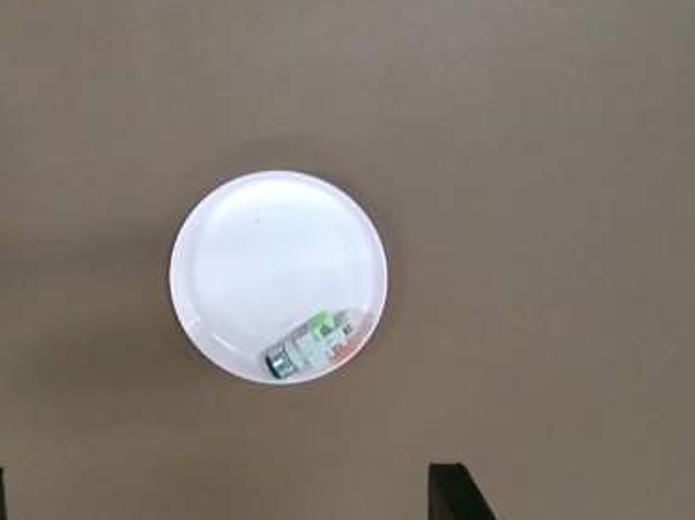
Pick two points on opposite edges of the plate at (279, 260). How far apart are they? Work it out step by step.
Physical size: about 18.6 cm
Edge pixels: (170, 277), (387, 277)
Size in pixels = 387 - 170 = 217 px
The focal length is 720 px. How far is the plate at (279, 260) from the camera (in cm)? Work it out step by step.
Distance from the camera = focal length * physical size / size in pixels = 720 * 18.6 / 217 = 61.7 cm
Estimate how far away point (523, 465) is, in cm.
64.1
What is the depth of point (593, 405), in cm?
62.8
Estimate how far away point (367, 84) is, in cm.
59.8
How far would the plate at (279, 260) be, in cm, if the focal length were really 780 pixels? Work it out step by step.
Distance from the camera = focal length * physical size / size in pixels = 780 * 18.6 / 217 = 66.9 cm
